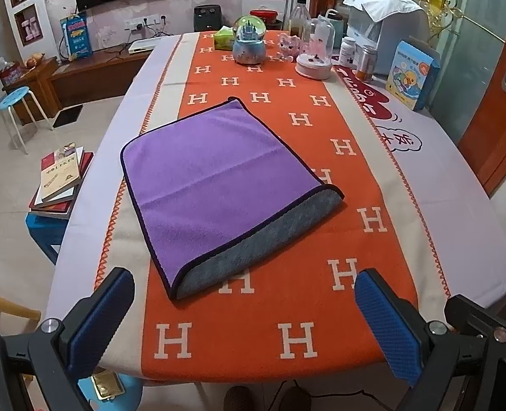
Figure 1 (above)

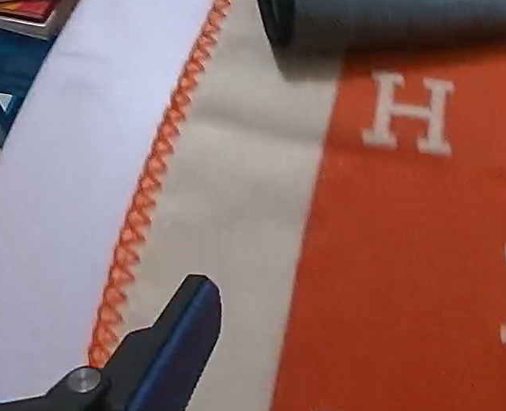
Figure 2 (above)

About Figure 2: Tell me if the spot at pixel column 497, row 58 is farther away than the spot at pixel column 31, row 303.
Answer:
yes
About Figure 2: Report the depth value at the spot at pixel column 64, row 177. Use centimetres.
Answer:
23.3 cm
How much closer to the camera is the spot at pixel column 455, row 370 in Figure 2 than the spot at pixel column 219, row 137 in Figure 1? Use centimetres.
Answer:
30.2 cm
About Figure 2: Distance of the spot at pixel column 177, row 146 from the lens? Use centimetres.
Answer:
23.6 cm
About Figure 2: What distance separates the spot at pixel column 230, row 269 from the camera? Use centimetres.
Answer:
21.3 cm
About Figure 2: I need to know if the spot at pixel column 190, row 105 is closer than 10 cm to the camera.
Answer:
no
